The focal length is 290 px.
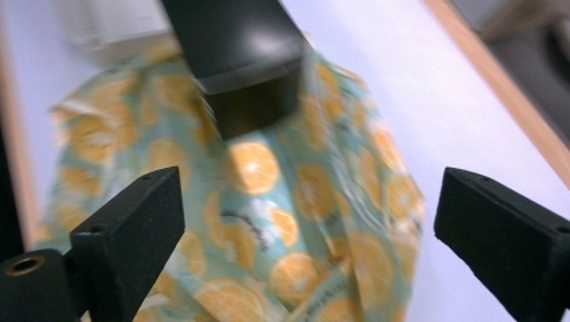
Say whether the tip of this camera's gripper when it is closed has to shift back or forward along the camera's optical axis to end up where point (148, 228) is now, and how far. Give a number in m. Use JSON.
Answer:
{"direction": "back", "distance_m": 0.038}

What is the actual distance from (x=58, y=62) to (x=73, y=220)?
6.39 inches

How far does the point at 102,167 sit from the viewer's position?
23.6cm

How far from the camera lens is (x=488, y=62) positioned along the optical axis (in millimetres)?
418

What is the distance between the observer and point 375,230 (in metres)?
0.186

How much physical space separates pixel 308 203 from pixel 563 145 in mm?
370

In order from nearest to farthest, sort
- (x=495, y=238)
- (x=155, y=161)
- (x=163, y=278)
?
(x=495, y=238)
(x=163, y=278)
(x=155, y=161)

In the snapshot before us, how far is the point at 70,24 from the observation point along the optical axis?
27.9 centimetres

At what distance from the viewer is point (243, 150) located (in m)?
0.269

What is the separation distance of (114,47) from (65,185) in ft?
0.416

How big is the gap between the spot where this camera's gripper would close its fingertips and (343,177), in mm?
93

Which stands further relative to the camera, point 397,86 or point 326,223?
point 397,86

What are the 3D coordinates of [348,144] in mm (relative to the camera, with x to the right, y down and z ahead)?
(45, -12, 207)

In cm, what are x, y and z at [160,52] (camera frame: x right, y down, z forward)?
(-10.5, -9.1, 24.6)

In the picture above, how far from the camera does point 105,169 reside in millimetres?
237

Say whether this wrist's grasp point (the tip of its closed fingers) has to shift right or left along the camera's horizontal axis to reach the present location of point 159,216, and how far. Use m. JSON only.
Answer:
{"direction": "left", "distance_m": 0.043}

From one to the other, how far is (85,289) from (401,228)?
17.4 centimetres

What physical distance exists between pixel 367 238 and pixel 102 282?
16.1 centimetres

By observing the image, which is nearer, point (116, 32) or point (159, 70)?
point (159, 70)

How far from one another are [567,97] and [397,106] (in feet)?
5.147

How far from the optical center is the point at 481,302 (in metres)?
0.262

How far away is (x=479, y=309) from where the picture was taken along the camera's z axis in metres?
0.260

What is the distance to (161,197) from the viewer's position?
8.1 cm

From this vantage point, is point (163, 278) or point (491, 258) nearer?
point (491, 258)

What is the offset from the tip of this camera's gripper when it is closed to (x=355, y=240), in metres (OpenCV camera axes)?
(0.039, 0.048, 0.084)

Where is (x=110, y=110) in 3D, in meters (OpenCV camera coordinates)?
(-0.139, -0.040, 0.233)

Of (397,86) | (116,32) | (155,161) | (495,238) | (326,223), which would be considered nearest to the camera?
(495,238)
